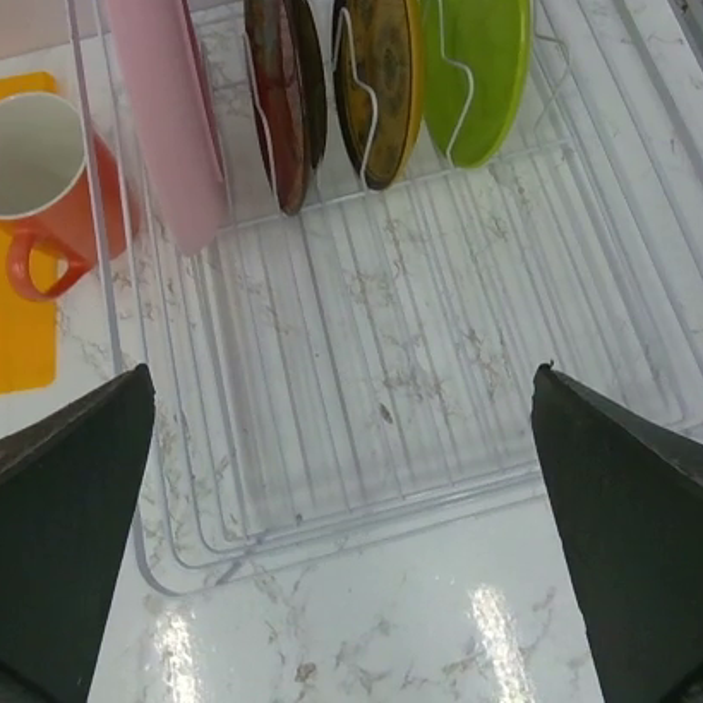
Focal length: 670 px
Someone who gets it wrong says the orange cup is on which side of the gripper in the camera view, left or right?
Right

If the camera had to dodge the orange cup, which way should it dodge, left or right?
Right

